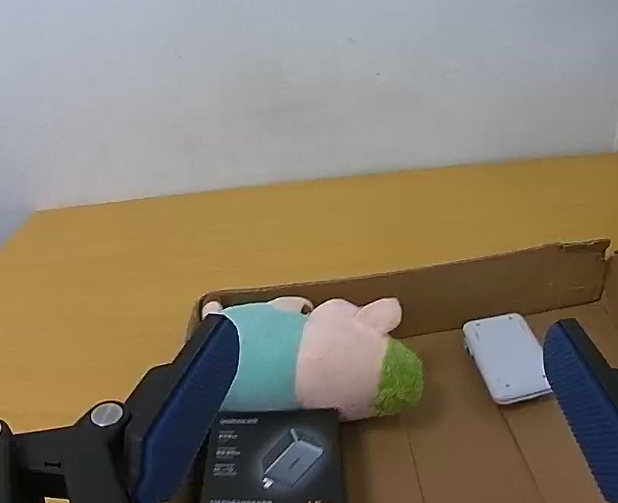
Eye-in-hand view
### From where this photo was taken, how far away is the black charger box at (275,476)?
12 in.

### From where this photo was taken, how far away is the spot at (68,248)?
28 in.

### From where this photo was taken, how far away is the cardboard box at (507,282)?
18 in.

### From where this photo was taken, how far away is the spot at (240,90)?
30 in.

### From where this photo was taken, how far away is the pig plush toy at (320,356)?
14 in.

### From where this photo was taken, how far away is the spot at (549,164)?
32 in.

